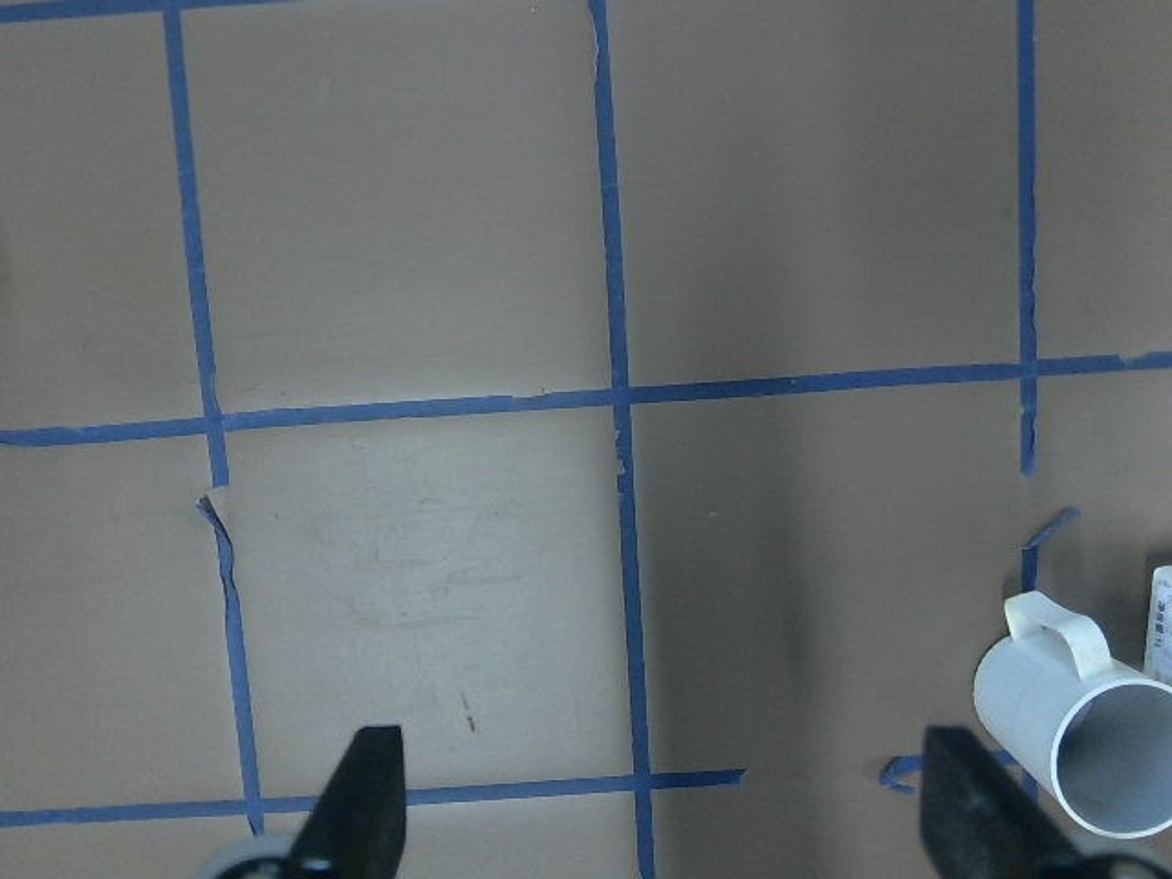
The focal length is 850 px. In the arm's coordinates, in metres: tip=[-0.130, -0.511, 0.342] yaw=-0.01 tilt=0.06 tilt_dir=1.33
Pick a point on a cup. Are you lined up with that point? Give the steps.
Cup: pixel (1052, 713)
Going straight down, the gripper lands at: (608, 509)
Gap right in the image ≈ 0.224 m
Gap up in the image ≈ -0.100 m
Image right, in the arm's axes = (cos(yaw), sin(yaw)) = (cos(-0.01), sin(-0.01)) = (1.000, -0.010)
Image up, in the arm's axes = (-sin(yaw), cos(yaw)) = (0.010, 1.000)
Move = gap right × image right + gap up × image up = 0.224 × (1.000, -0.010) + (-0.100) × (0.010, 1.000) = (0.223, -0.102) m
Goal = tip + move = (-0.130, -0.511) + (0.223, -0.102) = (0.093, -0.613) m
Distance to move = √(0.223² + (-0.102)²) = 0.245 m
Lined up (within 0.02 m)? 0.245 ≥ 0.02, so no
